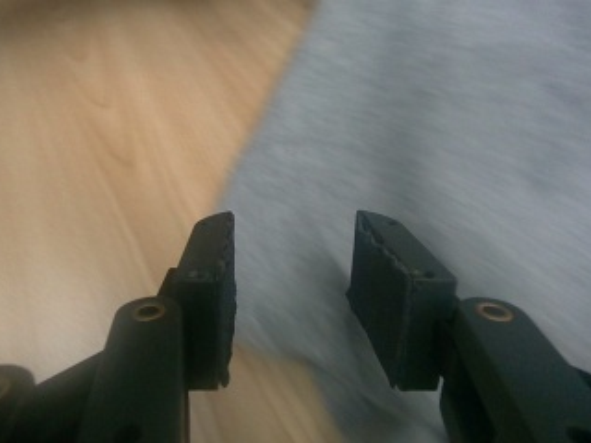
Q1. which of the surface at <161, 322> and the surface at <117, 213> does the camera see from farther away
A1. surface at <117, 213>

Q2. Which lies at a shorter distance from the camera: the surface at <420, 126> or the surface at <198, 342>?
A2. surface at <198, 342>

Q3. Please identify which of the surface at <362, 285> and the surface at <244, 21> is nearest the camera.
A3. surface at <362, 285>

Q4. What's the depth to the surface at <176, 78> in millimeters? Leave out the unit.
A4. 198

Q5. The surface at <176, 78> is how far from the surface at <362, 285> in millimeters? Leave out the unit.
A5. 153

Q6. For the log: distance between the surface at <244, 21> and the surface at <161, 322> in millimeters? Leave out the unit.
A6. 191

Q7. Estimate the true distance between the surface at <198, 342> and the surface at <420, 126>. Measure in millimeters. Leave out the unit.
A7. 141

